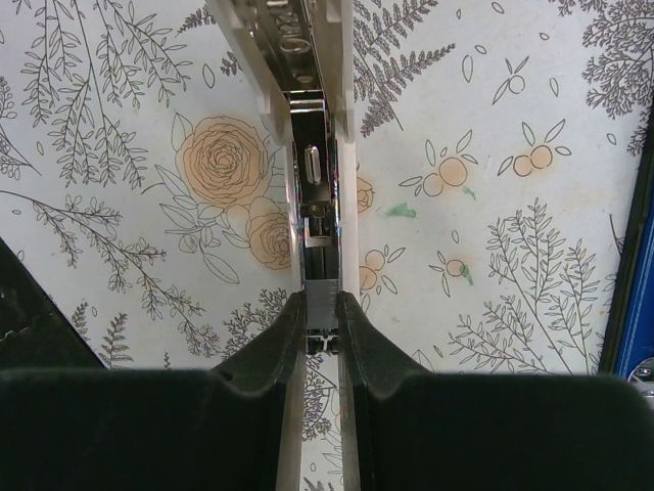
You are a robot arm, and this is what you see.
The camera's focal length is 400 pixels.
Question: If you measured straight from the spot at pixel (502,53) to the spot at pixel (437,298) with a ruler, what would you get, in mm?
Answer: 105 millimeters

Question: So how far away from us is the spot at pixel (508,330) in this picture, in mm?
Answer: 188 millimeters

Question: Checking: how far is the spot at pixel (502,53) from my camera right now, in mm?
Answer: 157 millimeters

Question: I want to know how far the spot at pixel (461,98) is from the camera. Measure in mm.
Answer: 163 millimeters

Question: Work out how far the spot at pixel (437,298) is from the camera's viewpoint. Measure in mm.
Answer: 186 millimeters

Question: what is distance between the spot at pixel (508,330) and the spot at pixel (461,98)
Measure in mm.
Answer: 107 millimeters

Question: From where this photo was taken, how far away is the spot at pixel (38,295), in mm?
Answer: 200 millimeters

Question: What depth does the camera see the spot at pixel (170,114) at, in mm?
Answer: 170 millimeters

